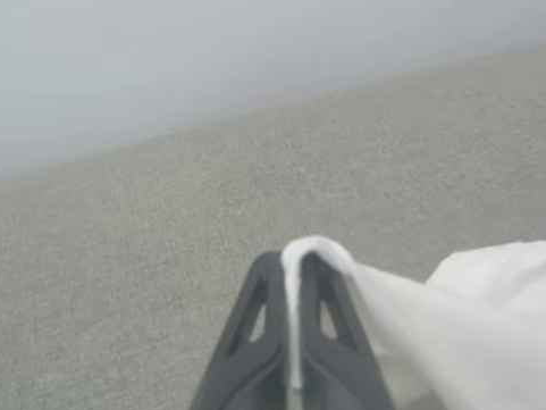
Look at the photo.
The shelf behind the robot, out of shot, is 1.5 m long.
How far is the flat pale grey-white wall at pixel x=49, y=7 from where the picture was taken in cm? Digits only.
51.7
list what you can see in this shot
A dark grey gripper, some white cloth-like material, a grey textured surface and a pale smooth area along the top.
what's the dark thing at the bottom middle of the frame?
It looks like the dark grey fingers of the gripper, closed together at the tip.
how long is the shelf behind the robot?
1.5 m
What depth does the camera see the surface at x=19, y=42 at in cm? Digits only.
52.9
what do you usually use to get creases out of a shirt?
An iron
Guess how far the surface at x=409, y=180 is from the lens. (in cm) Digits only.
32.2
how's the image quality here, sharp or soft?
It's fairly soft and low-detail, with even, diffuse light and no harsh shadows.
